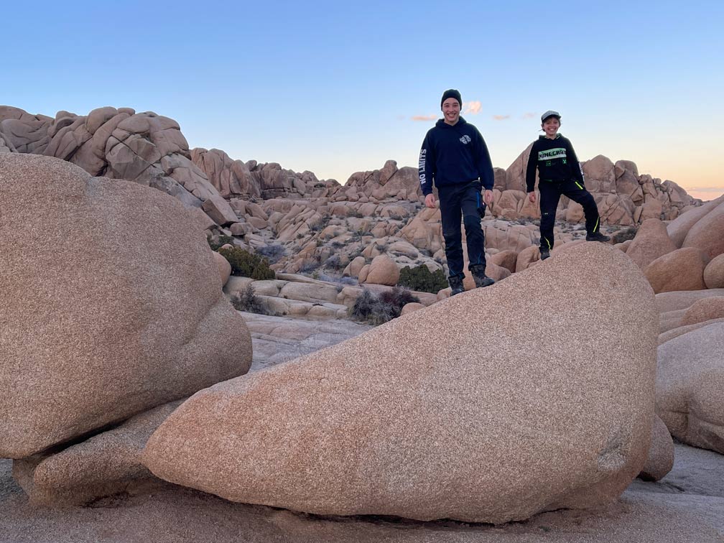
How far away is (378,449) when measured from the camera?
319cm

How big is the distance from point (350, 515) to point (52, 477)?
6.49 ft

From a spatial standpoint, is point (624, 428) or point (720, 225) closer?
point (624, 428)

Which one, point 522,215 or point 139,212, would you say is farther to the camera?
point 522,215

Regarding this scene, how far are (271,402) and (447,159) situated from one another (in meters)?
3.84

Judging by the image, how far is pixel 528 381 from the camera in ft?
11.3

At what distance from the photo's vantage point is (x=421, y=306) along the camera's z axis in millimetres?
14523

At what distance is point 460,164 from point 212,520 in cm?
437

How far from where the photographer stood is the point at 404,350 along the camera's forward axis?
143 inches

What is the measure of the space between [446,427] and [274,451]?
3.35ft

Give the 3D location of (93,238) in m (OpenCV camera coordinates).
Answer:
(-1.99, -0.25, 4.10)

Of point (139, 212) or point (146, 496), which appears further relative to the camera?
point (139, 212)

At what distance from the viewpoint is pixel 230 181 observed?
2144 inches

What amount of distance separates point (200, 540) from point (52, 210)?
2.52 meters

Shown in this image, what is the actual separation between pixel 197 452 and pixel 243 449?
31 cm

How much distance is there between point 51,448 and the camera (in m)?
3.84

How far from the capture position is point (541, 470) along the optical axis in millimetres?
3312

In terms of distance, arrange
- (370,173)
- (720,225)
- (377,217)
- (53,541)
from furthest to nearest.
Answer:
(370,173) > (377,217) > (720,225) > (53,541)

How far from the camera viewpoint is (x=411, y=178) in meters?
56.5

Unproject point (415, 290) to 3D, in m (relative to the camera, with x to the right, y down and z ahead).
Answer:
(1.89, 0.67, 19.59)

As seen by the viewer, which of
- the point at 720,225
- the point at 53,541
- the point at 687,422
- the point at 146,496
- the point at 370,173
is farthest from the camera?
the point at 370,173

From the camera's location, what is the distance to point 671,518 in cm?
358

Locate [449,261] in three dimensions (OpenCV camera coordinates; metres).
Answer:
(1.00, -0.11, 6.38)
